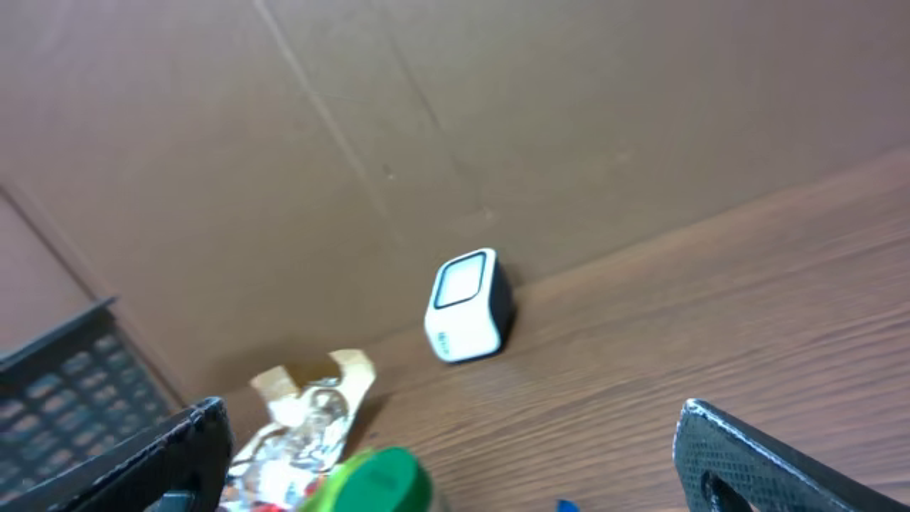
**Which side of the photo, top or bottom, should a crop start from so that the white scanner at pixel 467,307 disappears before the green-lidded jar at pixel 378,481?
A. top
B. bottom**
A

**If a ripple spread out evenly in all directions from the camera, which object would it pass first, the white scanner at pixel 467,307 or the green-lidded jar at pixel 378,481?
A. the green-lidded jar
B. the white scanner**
A

